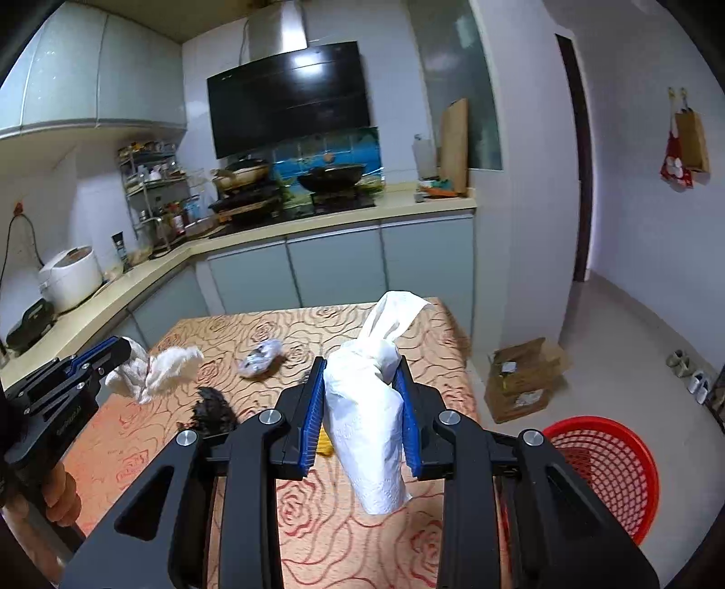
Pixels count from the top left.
Input: Can you tell how far the kitchen counter located at column 318, row 221 is from the camera, in centimeters?
Output: 101.4
Input: Please report the distance between the lens and the crumpled grey-and-white wrapper located at column 260, row 357. Answer in centimeters.
Output: 39.8
Input: Range to the crumpled white paper towel located at column 369, row 407, in centimeters?
Output: 9.2
Input: How far back from the lens is the cardboard box located at column 520, row 380, in centimeters?
Output: 85.6
Input: How far is the crumpled grey-and-white wrapper located at column 260, row 357 located from point column 343, row 89, in centimeters?
Output: 136.8
